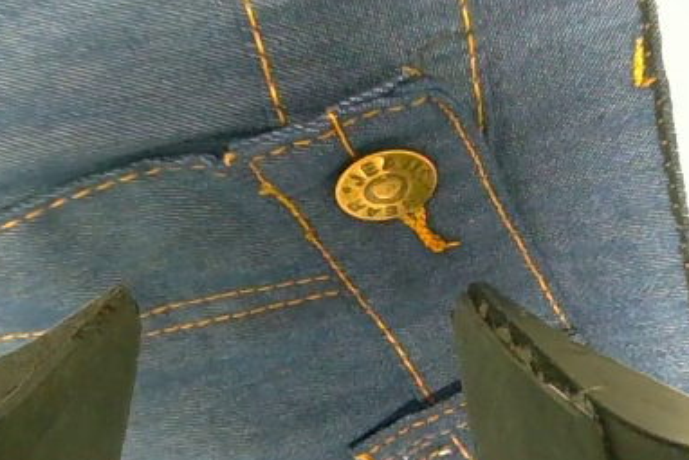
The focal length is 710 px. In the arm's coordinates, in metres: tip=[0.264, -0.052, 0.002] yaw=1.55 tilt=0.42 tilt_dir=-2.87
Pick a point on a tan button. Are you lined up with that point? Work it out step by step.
Tan button: at (385, 186)
Spot straight below the gripper: (299, 271)
Error right in the picture ≈ 0.018 m
Error up in the picture ≈ 0.023 m
Picture right, in the arm's axes = (cos(yaw), sin(yaw)) = (cos(1.55), sin(1.55)) = (0.021, 1.000)
Picture up, in the arm's axes = (-sin(yaw), cos(yaw)) = (-1.000, 0.021)
Move = error right * picture right + error up * picture up = 0.018 * (0.021, 1.000) + 0.023 * (-1.000, 0.021) = (-0.023, 0.018) m
New position = tip + move = (0.264, -0.052) + (-0.023, 0.018) = (0.241, -0.034) m
Distance to move = sqrt((-0.023)^2 + 0.018^2) = 0.029 m
Lined up (within 0.02 m)? 0.029 >= 0.02, so no
